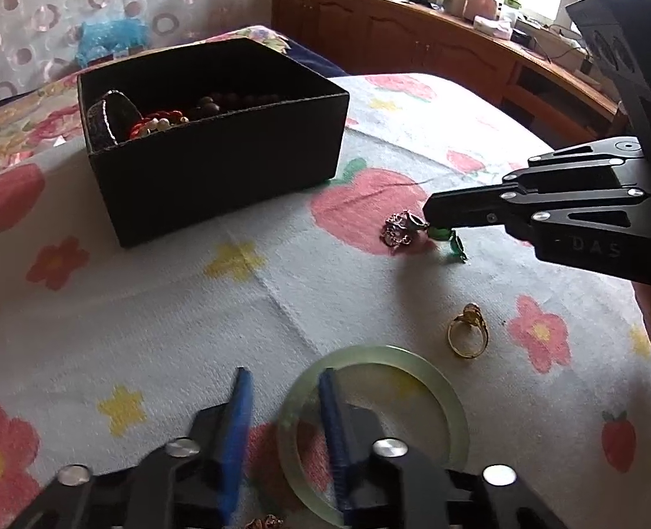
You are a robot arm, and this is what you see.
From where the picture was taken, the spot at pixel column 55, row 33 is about 114 cm away.
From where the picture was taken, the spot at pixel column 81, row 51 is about 129 cm away.
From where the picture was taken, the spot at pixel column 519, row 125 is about 35 cm away.
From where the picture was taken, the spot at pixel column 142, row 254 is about 16 cm away.
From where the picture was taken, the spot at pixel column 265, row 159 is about 17 cm away.
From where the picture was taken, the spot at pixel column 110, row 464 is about 9 cm away.
